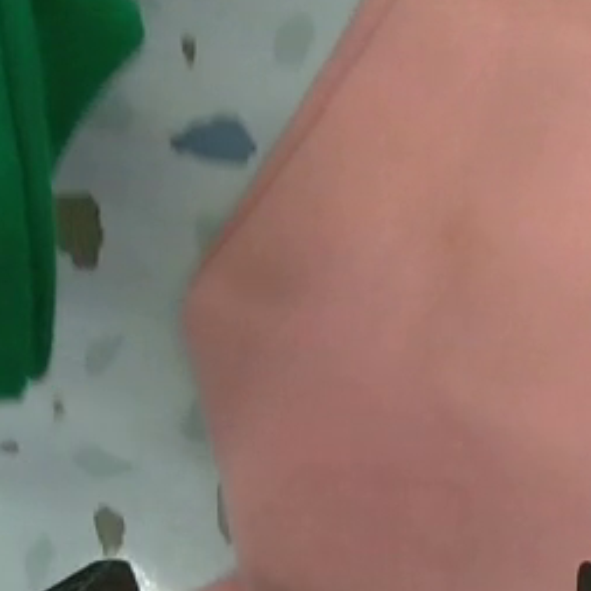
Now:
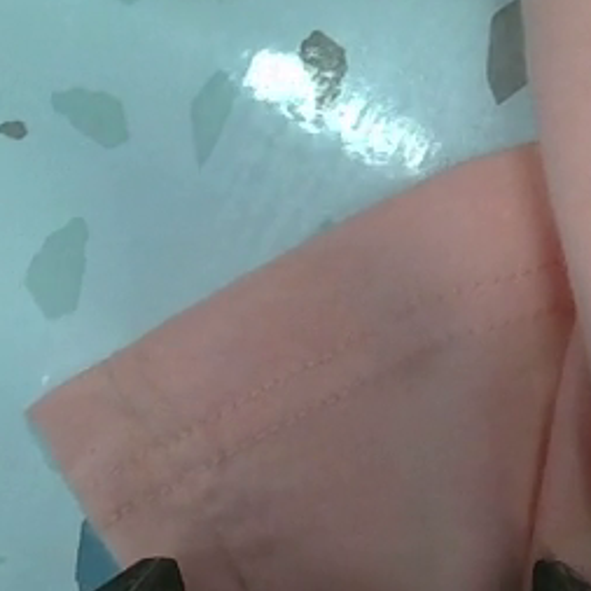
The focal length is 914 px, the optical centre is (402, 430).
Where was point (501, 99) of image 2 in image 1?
[229, 540]
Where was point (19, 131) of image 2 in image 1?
out of view
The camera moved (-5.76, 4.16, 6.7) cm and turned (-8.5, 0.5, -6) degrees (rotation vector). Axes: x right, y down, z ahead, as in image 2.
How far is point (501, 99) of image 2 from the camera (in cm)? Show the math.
Same point in image 1: (229, 540)
Lens distortion: small
Corrected for the turn = (229, 540) rotated by (8.5, -0.5, 6) degrees = (218, 385)
Parallax in y = 385 − 99 = 286 px
Pixels from centre = 385 − 430 = -45 px
Depth = (focal length × move down − pixels from centre × move ahead) / parallax = (914 × 4.16 − (-45) × 6.7) / 286 = (3802.24 − (-301.5)) / 286 = 4103.74 / 286 = 14.3 cm
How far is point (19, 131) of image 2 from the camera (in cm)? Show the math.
Same point in image 1: out of view, so can't triangulate
Depth ≈ 14.9 cm
